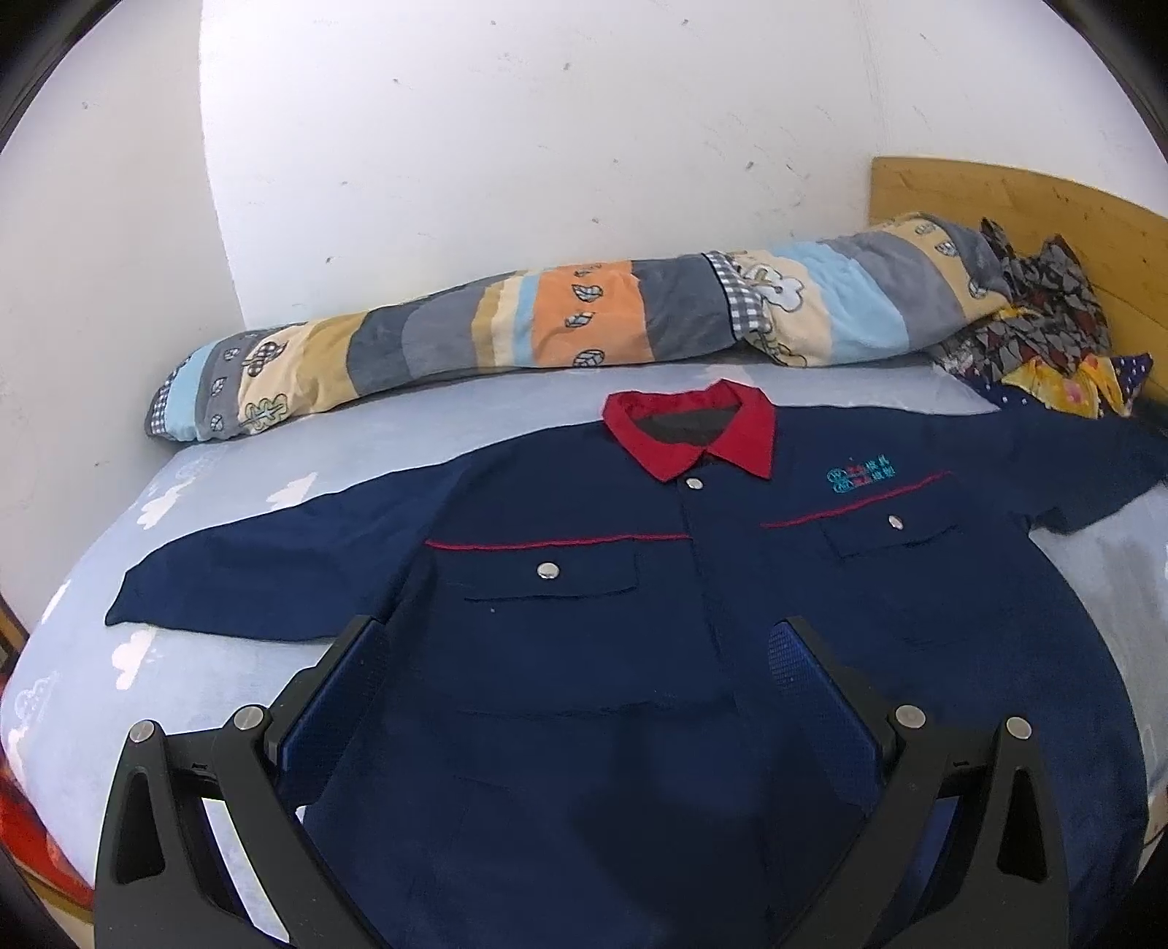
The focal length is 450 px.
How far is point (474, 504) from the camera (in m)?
0.394
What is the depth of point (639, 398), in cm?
51.5
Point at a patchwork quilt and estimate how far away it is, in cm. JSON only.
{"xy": [894, 287], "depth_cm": 53.0}
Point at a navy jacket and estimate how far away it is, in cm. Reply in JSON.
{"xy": [585, 762], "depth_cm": 20.1}
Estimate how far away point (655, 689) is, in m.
0.227
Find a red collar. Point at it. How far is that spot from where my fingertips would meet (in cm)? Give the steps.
Where the fingertips would meet: pixel (580, 607), depth: about 13.1 cm
Red collar: pixel (748, 439), depth: about 41.5 cm
Forward = object depth - fingertip depth = 41.5 - 13.1 = 28.4 cm
Right of the fingertips: about 16.2 cm
Down from the fingertips: about -8.4 cm
Distance = sqrt(forward^2 + right^2 + down^2) = sqrt(28.4^2 + 16.2^2 + (-8.4)^2) = 33.8 cm
